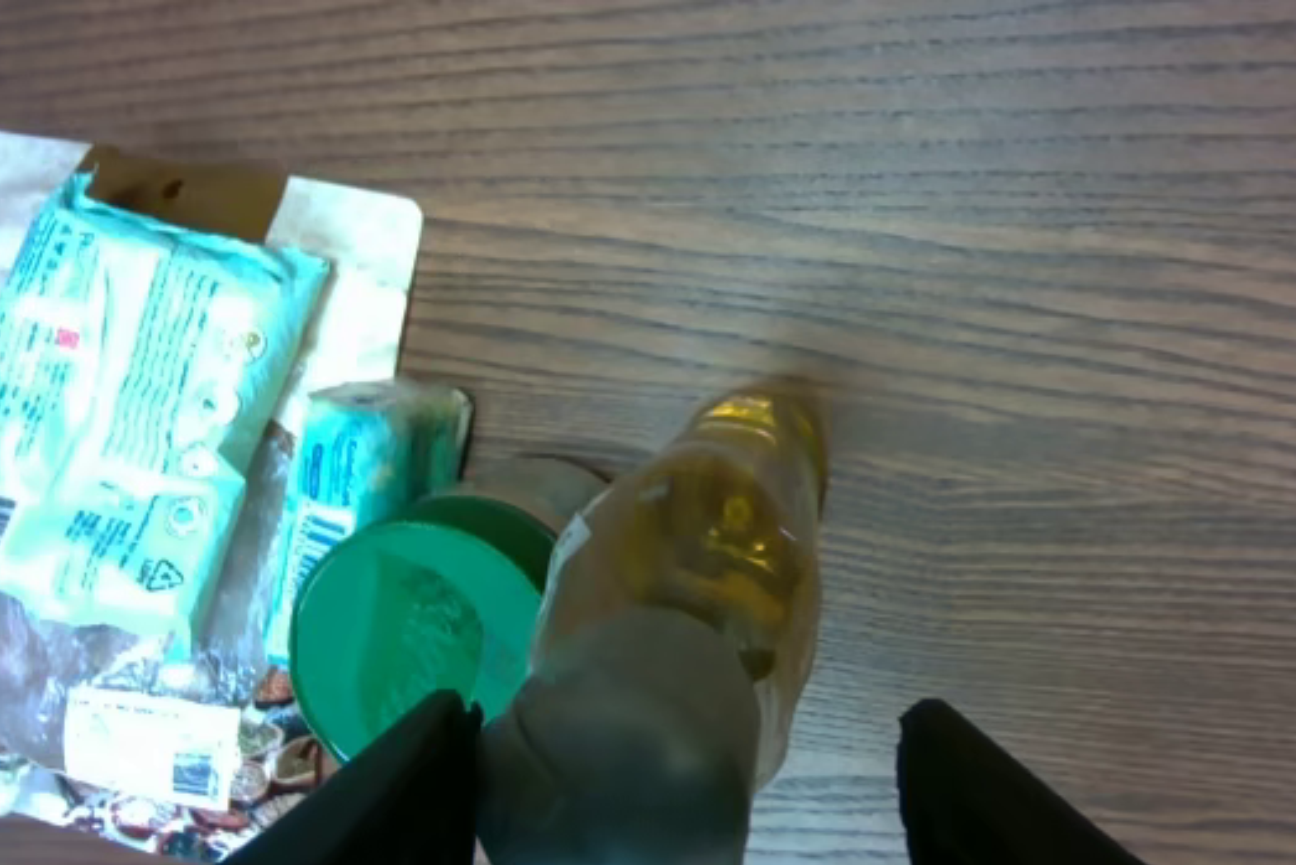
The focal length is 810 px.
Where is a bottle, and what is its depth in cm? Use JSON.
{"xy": [633, 747], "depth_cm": 8.0}
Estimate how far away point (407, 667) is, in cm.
17.5
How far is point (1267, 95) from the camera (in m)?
0.21
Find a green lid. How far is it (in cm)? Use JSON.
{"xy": [412, 623], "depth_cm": 17.3}
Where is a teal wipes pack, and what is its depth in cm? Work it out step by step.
Position in the image: (137, 343)
Edge pixels: (39, 616), (180, 230)
Apparent size = √((180 − 39)² + (616 − 230)²) = 411 px
True size ≈ 11.9 cm
Distance = focal length × true size / apparent size = 810 × 11.9 / 411 = 23.5 cm
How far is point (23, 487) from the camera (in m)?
0.22
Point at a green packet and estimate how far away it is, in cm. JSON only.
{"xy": [380, 449], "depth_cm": 20.5}
